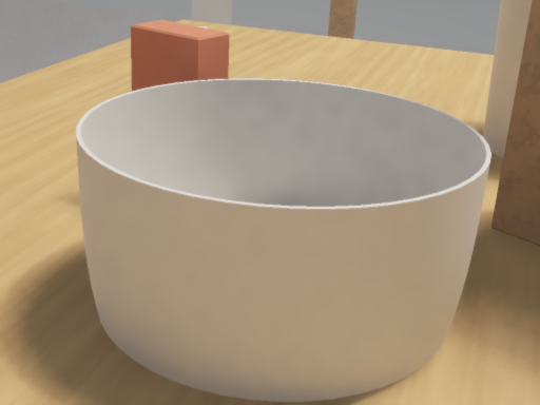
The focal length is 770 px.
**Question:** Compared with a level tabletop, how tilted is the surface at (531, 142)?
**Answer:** ~90°.

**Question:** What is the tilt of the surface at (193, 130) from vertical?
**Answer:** ~1°.

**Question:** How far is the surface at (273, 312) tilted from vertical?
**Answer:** ~3°.

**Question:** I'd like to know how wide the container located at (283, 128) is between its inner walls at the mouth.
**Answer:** ~5 inches.

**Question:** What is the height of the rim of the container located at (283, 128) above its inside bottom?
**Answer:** ~2 inches.

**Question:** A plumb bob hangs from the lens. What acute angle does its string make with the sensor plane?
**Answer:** ~23°.

